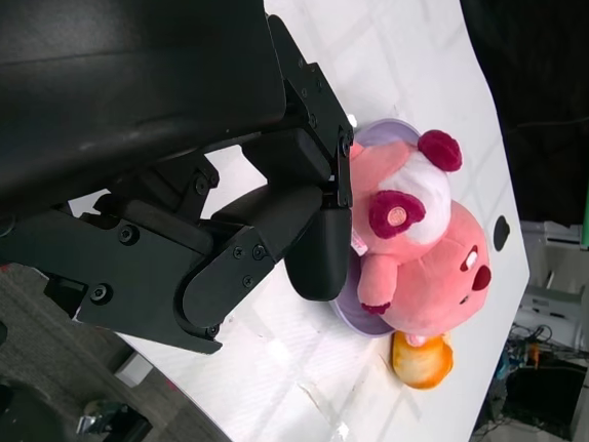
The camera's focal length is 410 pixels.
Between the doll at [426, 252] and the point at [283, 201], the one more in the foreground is the point at [283, 201].
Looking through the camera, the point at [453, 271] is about 310 mm away.
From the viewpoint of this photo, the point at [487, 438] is 2559 mm away.
